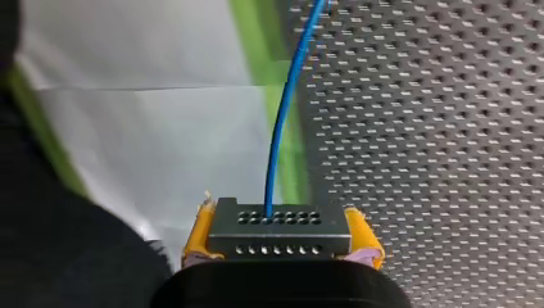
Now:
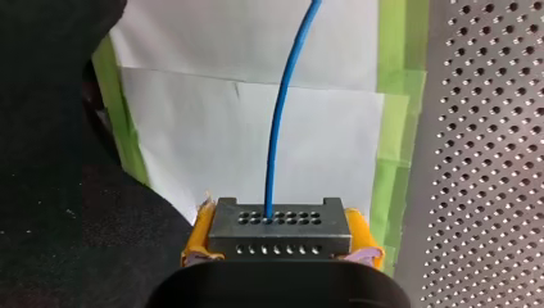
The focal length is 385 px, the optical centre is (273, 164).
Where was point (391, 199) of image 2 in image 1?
[293, 184]
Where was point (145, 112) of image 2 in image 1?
[68, 130]
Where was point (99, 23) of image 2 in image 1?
[2, 54]
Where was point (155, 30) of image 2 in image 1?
[57, 52]
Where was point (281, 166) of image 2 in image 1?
[195, 165]
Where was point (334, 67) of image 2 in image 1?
[212, 66]
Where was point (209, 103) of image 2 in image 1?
[118, 114]
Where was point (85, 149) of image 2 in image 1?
[22, 172]
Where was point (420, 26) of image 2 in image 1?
[273, 18]
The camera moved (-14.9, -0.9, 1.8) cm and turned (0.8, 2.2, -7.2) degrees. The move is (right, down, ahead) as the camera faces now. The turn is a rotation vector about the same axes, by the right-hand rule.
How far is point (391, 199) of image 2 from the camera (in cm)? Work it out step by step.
In image 1: (293, 184)
Lens distortion: small
Corrected for the turn = (293, 184) rotated by (-0.8, -2.2, 7.2) degrees = (275, 191)
Disparity in x = 275 - 391 = -116 px
Pixels from centre = 275 - 273 = 2 px
Depth = (focal length * move right - pixels from centre * move ahead) / disparity = (385 * (-14.9) - 2 * 1.8) / (-116) = (-5736.5 - 3.6) / (-116) = -5740.1 / (-116) = 49.5 cm
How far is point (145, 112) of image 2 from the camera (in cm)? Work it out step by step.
In image 1: (68, 130)
Lens distortion: small
Corrected for the turn = (68, 130) rotated by (-0.8, -2.2, 7.2) degrees = (55, 108)
Disparity in x = 55 - 145 = -90 px
Pixels from centre = 55 - 273 = -218 px
Depth = (focal length * move right - pixels from centre * move ahead) / disparity = (385 * (-14.9) - (-218) * 1.8) / (-90) = (-5736.5 - (-392.4)) / (-90) = -5344.1 / (-90) = 59.4 cm
